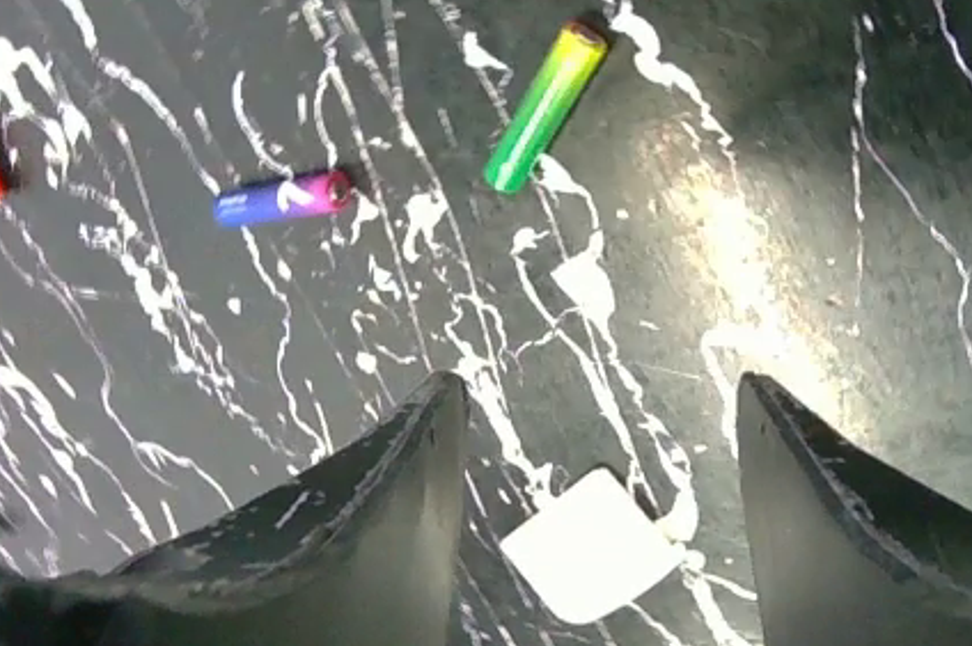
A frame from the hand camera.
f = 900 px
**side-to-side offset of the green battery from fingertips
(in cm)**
0.6 left

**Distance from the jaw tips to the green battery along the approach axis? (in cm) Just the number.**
8.6

